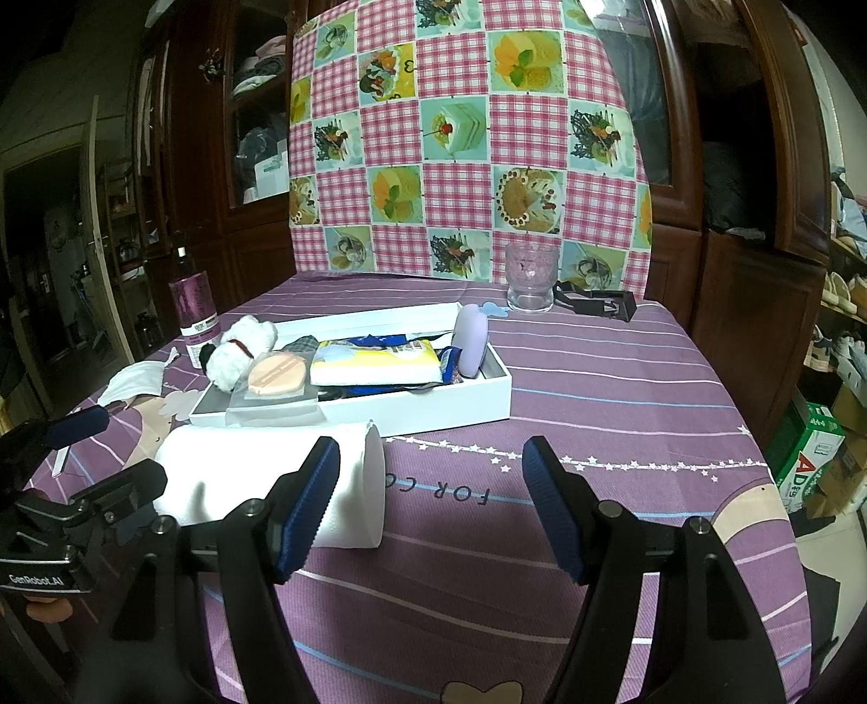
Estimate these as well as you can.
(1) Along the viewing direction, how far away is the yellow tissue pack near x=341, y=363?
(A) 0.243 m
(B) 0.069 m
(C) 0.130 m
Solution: (A)
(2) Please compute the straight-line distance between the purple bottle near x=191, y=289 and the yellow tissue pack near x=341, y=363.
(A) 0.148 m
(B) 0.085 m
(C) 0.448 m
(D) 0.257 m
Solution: (D)
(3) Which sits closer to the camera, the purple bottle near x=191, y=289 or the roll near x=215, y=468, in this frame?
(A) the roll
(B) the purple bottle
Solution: (A)
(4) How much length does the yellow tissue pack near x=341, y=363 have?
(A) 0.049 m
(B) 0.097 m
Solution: (B)
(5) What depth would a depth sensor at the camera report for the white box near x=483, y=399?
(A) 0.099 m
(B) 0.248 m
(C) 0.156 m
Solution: (B)
